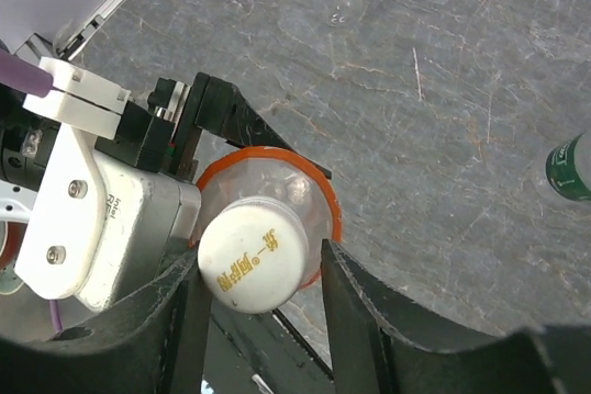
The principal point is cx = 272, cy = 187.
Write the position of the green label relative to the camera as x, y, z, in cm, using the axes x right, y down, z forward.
(26.4, -0.8, 38.5)
